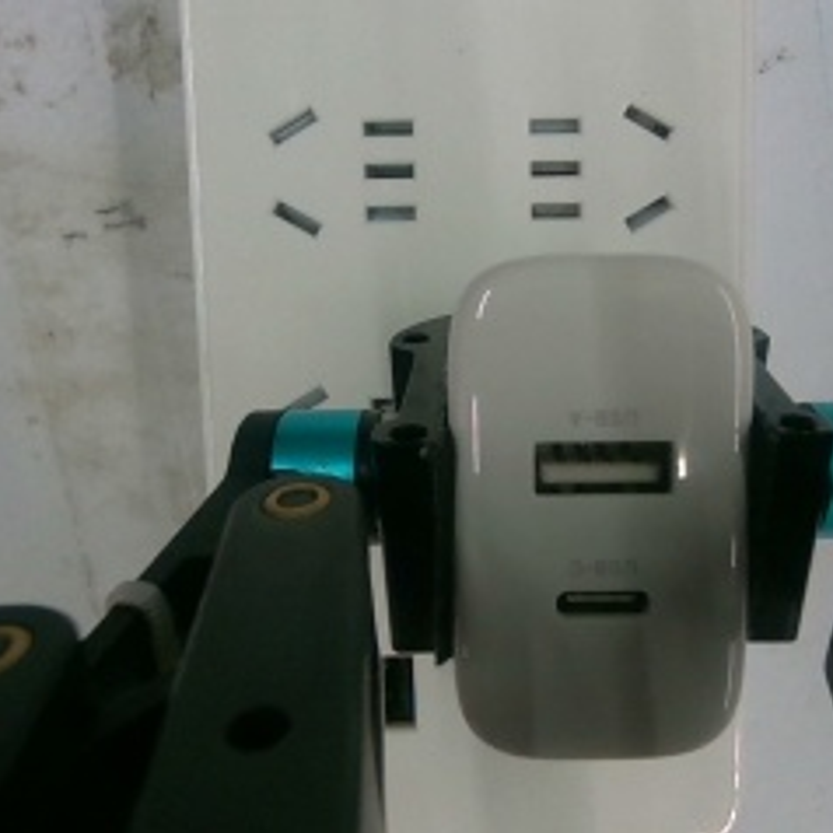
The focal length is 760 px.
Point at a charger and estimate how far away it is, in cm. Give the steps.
Position in the image: (603, 509)
Endpoints: (600, 257), (600, 757)
Span in pixels = 757 - 257 = 500 px
True span: about 6.0 cm
Depth = focal length * true span / span in pixels = 760 * 6.0 / 500 = 9.1 cm
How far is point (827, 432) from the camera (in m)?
0.086
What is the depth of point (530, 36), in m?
0.110
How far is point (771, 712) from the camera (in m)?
0.152
